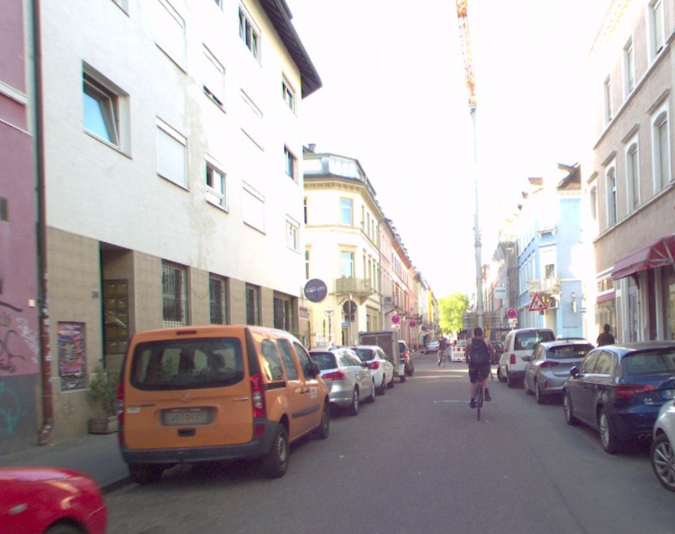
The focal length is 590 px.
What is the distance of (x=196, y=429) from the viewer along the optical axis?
21.6ft

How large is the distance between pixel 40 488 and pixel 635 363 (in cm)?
632

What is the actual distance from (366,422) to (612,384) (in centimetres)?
526

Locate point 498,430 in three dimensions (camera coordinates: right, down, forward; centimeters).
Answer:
(273, 271, 938)

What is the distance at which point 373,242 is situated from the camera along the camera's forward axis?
1887 inches

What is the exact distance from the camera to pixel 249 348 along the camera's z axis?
683 cm

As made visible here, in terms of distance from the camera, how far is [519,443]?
8.17 metres

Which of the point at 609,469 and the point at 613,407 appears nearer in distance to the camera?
the point at 609,469

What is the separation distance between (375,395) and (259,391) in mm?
9085

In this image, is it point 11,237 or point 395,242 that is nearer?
point 11,237

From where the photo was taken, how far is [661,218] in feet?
48.7

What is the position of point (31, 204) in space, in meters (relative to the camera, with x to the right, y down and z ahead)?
(-4.32, -0.83, 9.82)

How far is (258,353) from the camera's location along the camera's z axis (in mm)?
6835

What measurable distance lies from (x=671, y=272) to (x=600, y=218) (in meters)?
6.40

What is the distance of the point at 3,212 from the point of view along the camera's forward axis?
928 centimetres

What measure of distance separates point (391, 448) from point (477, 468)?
6.02ft

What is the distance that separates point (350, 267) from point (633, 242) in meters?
30.0

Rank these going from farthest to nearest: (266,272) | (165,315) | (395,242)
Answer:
(395,242) → (266,272) → (165,315)

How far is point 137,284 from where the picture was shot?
1261cm

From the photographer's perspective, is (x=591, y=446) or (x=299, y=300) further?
(x=299, y=300)

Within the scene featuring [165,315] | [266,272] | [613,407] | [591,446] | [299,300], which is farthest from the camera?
[299,300]

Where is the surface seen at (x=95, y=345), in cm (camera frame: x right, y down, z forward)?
(-403, 139, 1102)

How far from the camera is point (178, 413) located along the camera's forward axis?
6.73 meters
